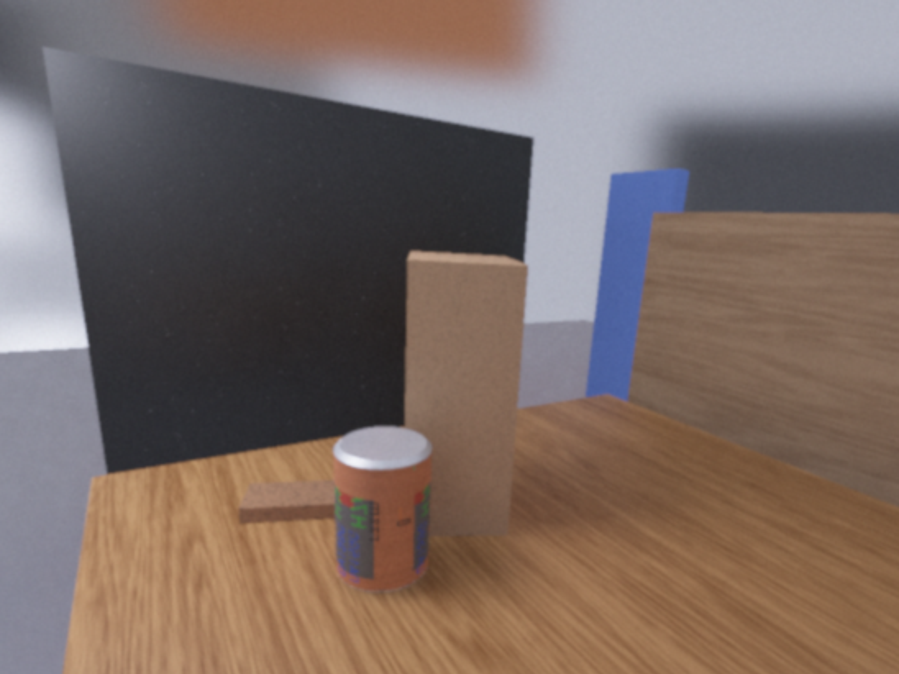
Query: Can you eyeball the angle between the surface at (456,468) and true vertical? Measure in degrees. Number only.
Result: 0
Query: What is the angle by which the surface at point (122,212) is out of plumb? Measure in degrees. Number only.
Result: 0
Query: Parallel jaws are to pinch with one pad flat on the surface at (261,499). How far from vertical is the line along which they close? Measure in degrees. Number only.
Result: 2
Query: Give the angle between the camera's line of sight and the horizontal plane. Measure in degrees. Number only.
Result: 11
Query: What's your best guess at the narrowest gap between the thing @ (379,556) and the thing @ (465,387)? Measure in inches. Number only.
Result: 0.3
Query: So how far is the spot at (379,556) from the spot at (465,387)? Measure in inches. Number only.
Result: 5.8
